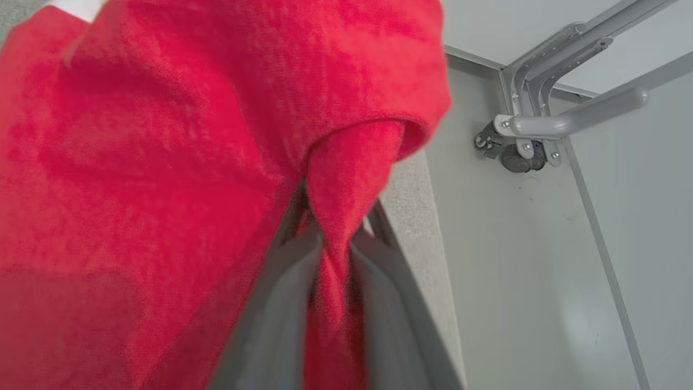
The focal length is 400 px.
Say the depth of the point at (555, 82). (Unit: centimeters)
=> ~84.3 cm.
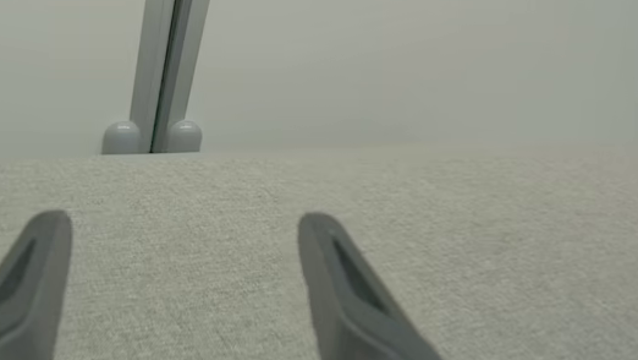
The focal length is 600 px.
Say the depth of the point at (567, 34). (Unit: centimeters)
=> ~84.5 cm.
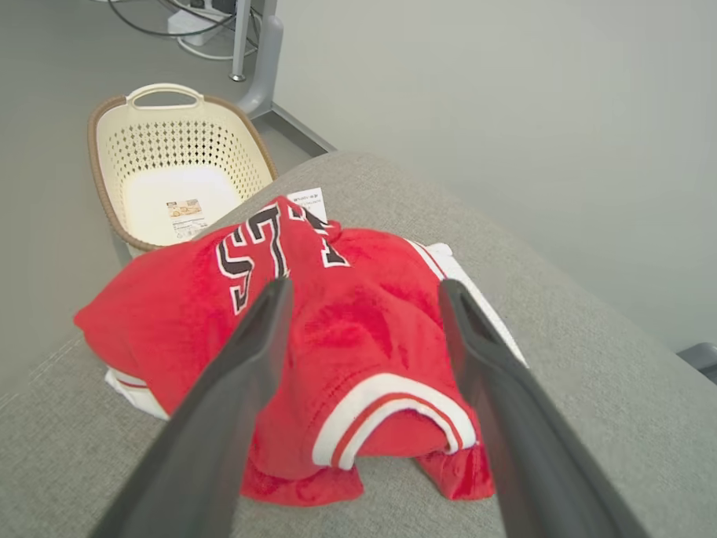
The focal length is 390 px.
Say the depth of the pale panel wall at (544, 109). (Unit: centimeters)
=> ~54.1 cm.
